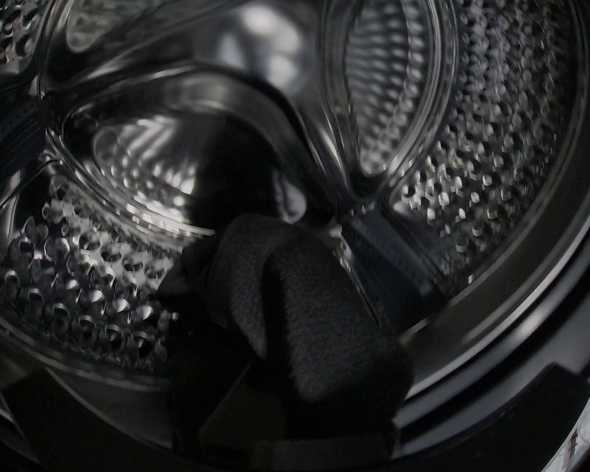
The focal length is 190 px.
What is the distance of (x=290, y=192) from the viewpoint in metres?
0.243

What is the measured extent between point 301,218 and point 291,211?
2.2 cm

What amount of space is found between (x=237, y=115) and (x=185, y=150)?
2.61 inches

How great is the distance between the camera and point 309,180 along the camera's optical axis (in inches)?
9.07

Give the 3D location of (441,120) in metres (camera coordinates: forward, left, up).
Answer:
(0.182, -0.202, 0.154)

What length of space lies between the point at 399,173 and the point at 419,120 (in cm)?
8.6

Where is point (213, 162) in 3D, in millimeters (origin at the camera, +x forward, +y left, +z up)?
(183, 90, 79)

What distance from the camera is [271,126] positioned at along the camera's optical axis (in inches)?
6.59

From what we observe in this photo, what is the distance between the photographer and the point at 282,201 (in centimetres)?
24.8

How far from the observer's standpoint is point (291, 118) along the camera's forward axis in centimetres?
16.4

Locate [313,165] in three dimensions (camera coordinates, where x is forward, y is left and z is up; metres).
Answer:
(0.212, -0.022, 0.084)

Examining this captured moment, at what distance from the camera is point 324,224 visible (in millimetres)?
288

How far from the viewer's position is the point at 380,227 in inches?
9.23

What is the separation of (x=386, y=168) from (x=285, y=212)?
170 millimetres

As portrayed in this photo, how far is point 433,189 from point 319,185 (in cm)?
15.8

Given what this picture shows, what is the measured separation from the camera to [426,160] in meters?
0.217

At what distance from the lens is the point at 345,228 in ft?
0.888

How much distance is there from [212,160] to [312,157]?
113 mm
